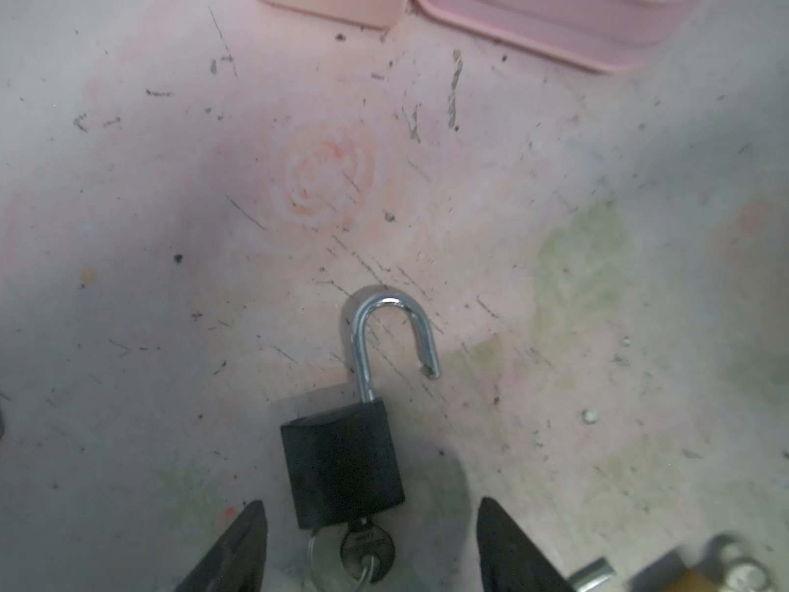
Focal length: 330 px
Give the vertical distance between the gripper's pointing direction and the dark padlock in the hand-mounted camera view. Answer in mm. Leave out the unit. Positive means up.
16

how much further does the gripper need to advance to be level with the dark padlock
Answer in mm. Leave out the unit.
9

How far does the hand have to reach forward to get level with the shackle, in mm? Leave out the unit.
41

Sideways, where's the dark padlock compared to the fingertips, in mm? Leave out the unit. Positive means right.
-8

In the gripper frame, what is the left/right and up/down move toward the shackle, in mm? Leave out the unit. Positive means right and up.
[7, 45]

